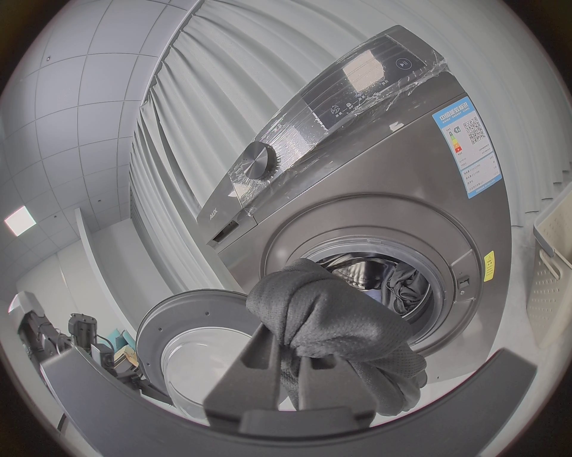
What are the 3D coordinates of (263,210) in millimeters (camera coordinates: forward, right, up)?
(275, -41, 32)

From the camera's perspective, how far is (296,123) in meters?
0.19

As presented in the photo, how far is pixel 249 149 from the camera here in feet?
0.76

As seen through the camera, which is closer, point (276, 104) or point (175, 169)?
point (276, 104)

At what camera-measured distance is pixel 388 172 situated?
0.537 feet

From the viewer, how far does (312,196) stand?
0.734 ft

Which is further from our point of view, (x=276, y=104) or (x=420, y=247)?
(x=276, y=104)

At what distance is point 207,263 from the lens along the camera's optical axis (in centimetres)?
122.3

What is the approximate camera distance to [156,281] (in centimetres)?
289.0

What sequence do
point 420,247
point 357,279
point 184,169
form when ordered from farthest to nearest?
point 184,169 > point 357,279 > point 420,247

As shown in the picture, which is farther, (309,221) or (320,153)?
(309,221)

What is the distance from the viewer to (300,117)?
0.18 m

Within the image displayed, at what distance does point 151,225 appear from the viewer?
6.236 feet

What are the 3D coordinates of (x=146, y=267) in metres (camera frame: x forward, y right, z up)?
(2.864, -3.373, -0.935)

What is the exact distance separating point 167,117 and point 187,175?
72.6cm

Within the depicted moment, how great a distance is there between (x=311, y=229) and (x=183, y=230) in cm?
142.4

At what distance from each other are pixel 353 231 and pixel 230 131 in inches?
38.62

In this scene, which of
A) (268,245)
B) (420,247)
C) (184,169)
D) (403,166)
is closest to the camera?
(403,166)

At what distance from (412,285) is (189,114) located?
5.589 ft

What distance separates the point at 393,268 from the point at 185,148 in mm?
1594

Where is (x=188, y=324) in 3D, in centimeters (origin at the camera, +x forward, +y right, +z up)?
(28.6, -22.7, -22.4)

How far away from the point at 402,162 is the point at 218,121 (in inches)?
44.77

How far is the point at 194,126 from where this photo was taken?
976 millimetres
